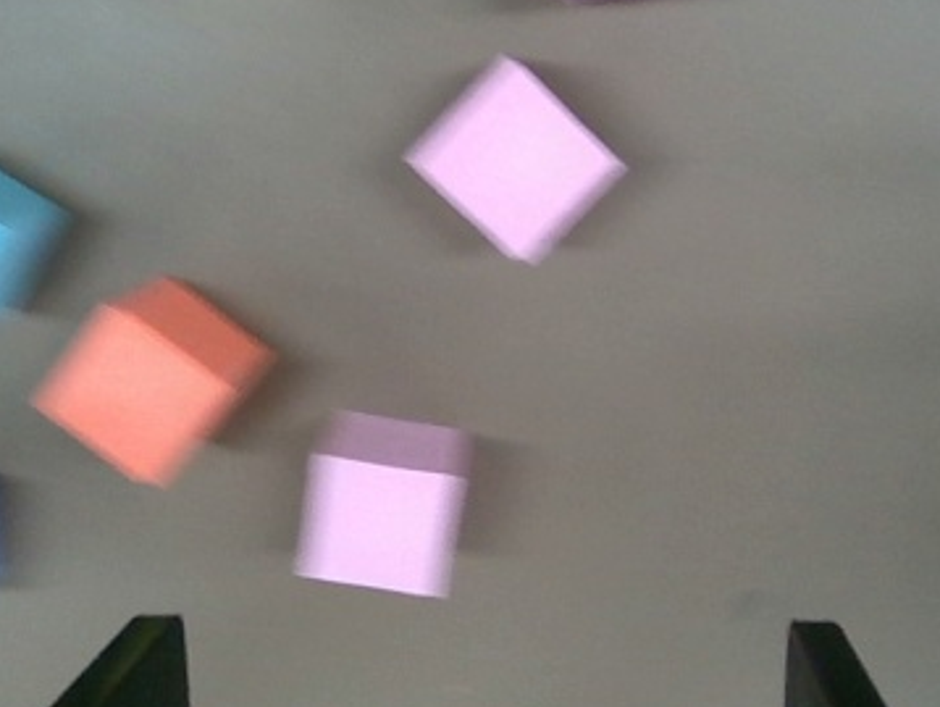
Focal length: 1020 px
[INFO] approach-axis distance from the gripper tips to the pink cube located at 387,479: 28.9 centimetres
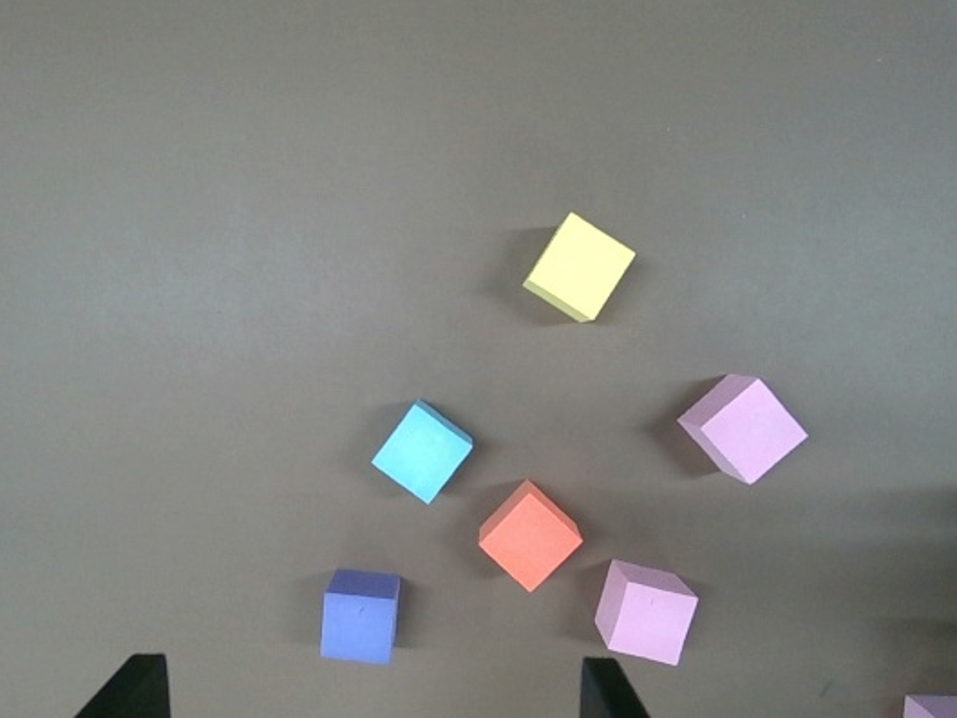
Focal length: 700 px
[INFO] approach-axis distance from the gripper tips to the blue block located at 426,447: 41.3 centimetres
